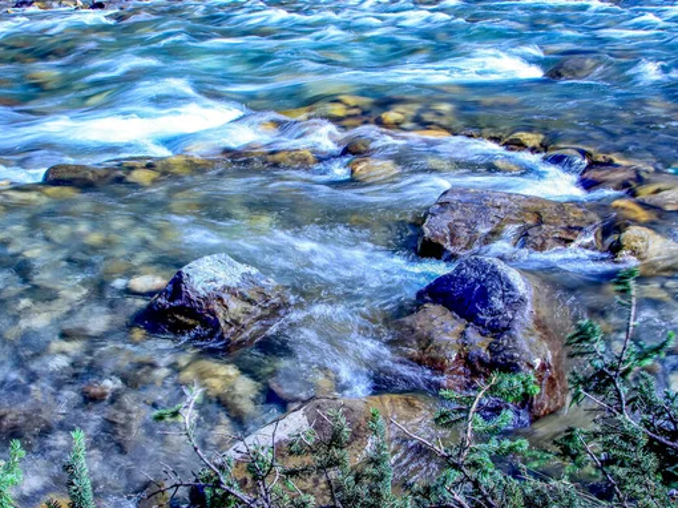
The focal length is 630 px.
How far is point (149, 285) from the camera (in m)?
4.668
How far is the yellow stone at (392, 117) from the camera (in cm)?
863.3
